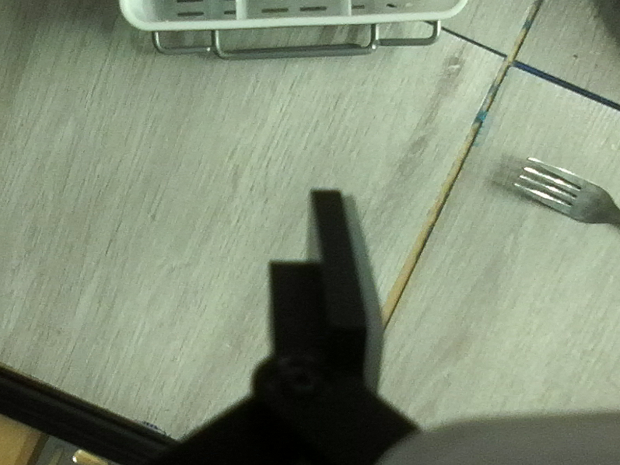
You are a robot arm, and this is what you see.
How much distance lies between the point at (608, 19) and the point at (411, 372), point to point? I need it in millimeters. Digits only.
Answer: 236
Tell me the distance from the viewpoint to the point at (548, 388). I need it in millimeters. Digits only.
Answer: 532
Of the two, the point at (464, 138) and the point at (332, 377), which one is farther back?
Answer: point at (464, 138)
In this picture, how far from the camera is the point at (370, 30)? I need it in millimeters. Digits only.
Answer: 482
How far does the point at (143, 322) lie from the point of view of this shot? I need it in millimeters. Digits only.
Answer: 519
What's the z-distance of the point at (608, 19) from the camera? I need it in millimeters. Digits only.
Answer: 483
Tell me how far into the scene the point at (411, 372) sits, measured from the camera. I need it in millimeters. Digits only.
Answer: 528
